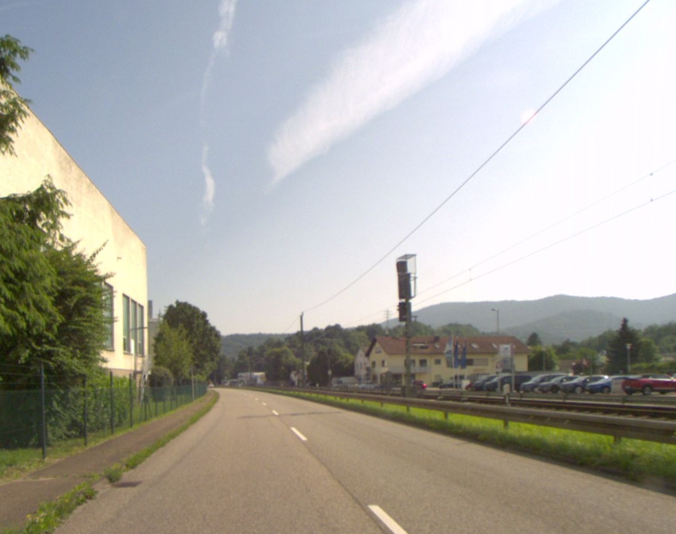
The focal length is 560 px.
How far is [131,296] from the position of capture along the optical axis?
37616 millimetres

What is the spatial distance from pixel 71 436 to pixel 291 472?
7.51 meters

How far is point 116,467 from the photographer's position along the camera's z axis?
993cm

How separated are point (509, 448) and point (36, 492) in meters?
8.96

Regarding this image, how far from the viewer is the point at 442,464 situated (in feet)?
33.5

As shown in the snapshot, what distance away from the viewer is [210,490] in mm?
8098

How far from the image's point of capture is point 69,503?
5.91 meters

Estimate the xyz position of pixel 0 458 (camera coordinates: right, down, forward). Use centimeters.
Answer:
(-697, 381, 1025)

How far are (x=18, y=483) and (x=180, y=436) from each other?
325 inches

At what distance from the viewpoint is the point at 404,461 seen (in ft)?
34.8

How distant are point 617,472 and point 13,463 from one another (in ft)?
32.2

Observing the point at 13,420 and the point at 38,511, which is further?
the point at 13,420

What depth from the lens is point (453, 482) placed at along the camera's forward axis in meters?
8.52

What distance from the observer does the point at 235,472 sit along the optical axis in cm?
985

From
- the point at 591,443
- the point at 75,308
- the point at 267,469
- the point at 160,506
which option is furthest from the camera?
the point at 75,308

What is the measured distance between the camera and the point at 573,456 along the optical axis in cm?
975

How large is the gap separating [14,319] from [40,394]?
1.50 meters

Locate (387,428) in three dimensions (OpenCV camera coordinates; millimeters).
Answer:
(1459, 4994, 17401)

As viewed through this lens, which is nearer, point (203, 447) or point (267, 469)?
point (267, 469)

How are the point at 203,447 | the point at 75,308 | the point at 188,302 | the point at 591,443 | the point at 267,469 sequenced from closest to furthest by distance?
1. the point at 267,469
2. the point at 591,443
3. the point at 75,308
4. the point at 203,447
5. the point at 188,302

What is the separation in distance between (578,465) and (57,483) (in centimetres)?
850

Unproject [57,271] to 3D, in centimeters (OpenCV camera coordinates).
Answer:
(-626, 4, 1200)

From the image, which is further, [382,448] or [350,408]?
[350,408]
